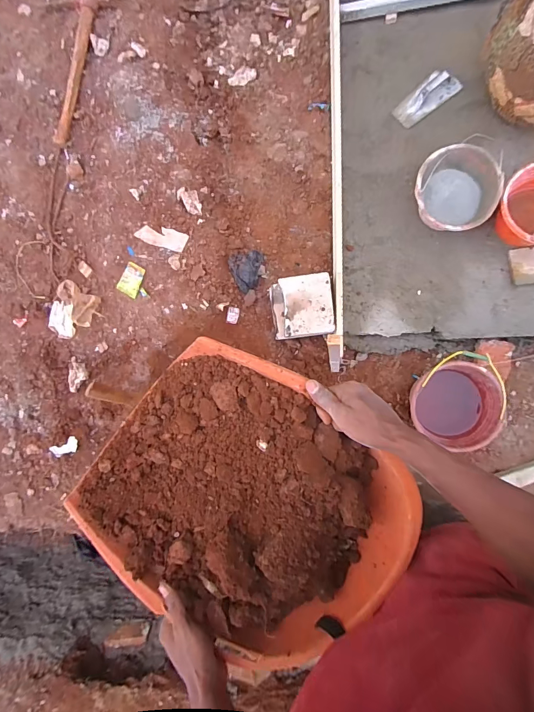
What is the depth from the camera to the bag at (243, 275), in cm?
135.7
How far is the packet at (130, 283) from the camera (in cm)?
138.4
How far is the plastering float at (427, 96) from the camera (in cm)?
124.2
